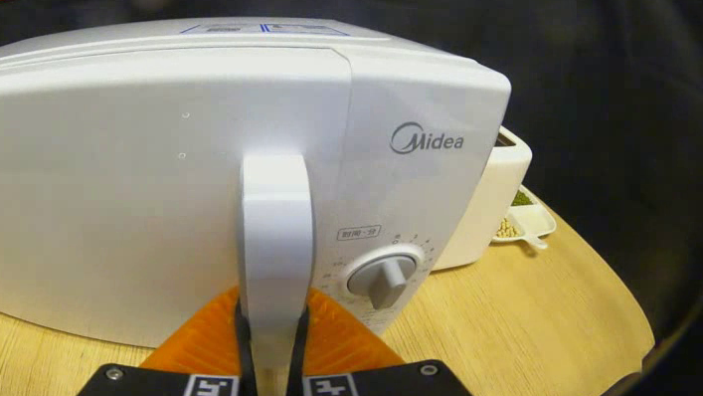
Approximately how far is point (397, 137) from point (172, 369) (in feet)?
0.367

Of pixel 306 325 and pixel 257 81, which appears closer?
pixel 257 81

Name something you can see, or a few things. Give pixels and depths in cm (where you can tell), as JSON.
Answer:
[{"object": "light wooden round tabletop", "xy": [517, 333]}, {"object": "cream-white boxy appliance", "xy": [495, 199], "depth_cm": 28.8}, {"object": "small white tray", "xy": [532, 224], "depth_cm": 41.9}, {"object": "dial", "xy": [383, 277], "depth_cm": 14.9}, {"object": "microwave", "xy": [99, 204], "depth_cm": 9.4}]

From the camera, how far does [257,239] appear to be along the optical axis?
8.9cm

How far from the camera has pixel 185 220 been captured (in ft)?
0.355

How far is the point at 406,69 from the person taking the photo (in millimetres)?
97

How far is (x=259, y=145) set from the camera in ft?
0.315

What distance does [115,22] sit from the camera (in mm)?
381

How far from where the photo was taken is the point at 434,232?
0.500 feet

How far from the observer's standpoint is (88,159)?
81 mm

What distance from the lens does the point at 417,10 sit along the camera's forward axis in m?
0.519

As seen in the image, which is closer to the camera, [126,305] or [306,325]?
[306,325]

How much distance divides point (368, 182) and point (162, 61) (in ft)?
0.274

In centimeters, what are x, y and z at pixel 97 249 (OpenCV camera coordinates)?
(-10.6, 3.0, 10.8)

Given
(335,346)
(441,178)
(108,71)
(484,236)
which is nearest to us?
(108,71)

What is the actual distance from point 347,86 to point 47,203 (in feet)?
0.410

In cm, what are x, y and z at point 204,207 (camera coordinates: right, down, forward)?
(-5.1, 0.5, 10.6)

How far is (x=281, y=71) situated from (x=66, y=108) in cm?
7.0
